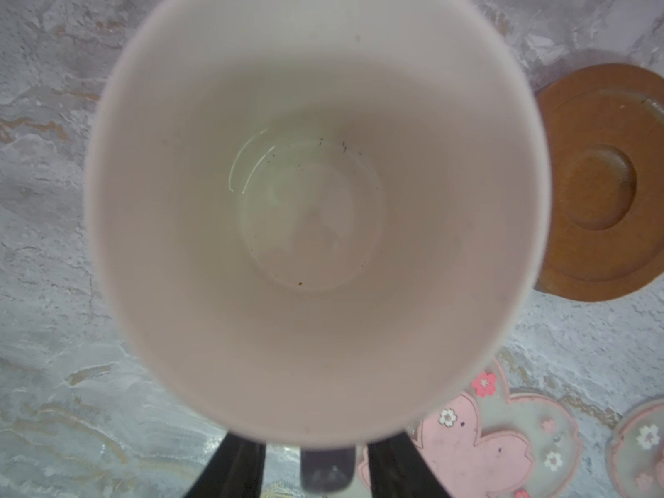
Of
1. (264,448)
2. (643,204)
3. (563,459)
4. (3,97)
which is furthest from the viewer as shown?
(563,459)

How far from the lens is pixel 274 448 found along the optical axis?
156 millimetres

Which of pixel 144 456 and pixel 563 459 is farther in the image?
pixel 563 459

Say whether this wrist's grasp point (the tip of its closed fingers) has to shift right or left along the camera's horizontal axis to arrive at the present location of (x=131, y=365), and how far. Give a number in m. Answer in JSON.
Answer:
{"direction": "left", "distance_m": 0.101}

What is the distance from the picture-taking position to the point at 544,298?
162mm

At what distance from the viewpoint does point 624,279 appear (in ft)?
0.50

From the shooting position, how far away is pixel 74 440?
0.14m

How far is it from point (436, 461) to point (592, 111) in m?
0.19

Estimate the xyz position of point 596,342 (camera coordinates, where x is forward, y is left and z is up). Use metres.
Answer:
(0.168, -0.150, -0.050)

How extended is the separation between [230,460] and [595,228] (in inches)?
7.54

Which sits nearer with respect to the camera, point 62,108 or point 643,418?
point 62,108

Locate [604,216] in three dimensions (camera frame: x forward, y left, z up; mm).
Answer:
(153, -142, 16)

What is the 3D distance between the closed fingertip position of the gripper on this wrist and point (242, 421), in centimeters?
4.8

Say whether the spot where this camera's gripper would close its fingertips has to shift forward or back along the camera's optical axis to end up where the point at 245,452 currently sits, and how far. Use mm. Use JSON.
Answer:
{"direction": "back", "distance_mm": 27}

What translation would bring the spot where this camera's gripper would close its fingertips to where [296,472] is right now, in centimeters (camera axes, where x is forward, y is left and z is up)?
(6.3, 1.4, -6.8)

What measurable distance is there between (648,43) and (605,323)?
14.1 cm

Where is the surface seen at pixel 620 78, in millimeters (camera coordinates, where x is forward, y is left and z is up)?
(141, -139, 77)

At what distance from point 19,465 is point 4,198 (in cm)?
13.3

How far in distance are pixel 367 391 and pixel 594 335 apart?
0.18m

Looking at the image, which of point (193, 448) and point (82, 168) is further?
point (193, 448)

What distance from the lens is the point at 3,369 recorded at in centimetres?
13.7

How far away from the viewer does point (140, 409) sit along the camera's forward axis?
0.15m

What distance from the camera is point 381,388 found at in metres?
0.06

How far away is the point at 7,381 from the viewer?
138 mm

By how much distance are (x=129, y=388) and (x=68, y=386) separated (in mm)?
32

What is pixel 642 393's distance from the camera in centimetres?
17.4

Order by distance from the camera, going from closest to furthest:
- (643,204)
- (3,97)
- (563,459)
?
(3,97), (643,204), (563,459)
